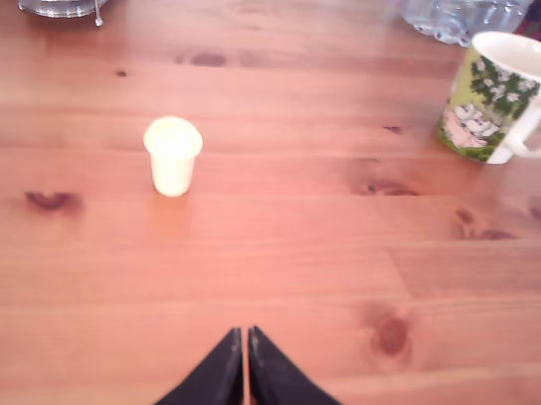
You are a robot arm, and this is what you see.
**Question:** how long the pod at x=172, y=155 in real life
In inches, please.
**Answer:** close to 2.0 inches

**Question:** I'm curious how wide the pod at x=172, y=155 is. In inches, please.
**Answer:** I'd put it at 1.2 inches.

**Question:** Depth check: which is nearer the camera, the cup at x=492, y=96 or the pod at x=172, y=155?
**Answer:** Closer: the pod

